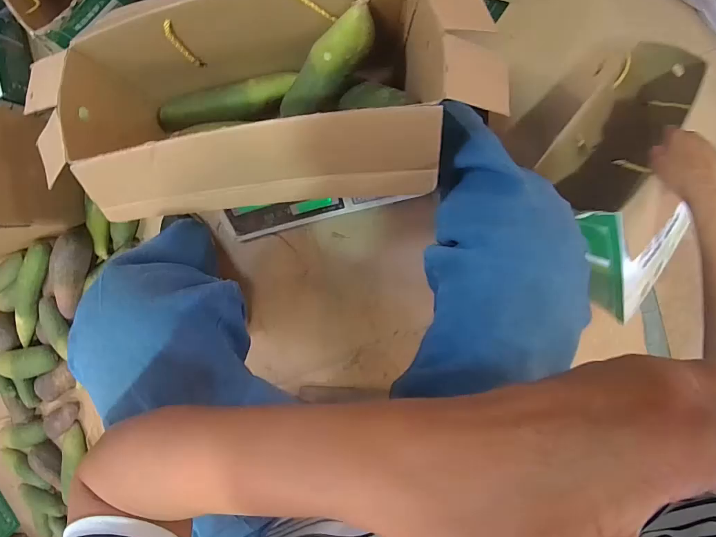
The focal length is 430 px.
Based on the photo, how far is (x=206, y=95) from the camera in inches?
20.84

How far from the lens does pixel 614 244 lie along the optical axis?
0.44 metres

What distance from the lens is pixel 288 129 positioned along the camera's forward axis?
0.34m

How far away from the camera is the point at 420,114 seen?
33.4cm

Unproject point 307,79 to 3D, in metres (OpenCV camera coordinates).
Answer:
(-0.053, -0.216, 0.449)

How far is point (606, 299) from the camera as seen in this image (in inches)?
21.42

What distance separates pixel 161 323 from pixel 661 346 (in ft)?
2.94

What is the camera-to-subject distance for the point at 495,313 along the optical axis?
268mm

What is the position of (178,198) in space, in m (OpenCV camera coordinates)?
(-0.175, -0.071, 0.389)

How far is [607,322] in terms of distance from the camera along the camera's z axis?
2.304ft

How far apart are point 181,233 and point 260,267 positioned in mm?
245

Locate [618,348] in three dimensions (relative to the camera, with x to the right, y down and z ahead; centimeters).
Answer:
(51.9, 14.5, 71.6)

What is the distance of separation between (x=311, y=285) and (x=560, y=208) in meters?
0.49

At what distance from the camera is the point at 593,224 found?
0.42 meters

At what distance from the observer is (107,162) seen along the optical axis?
33.7 cm

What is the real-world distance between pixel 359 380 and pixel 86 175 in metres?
0.54

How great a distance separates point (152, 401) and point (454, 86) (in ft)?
1.11
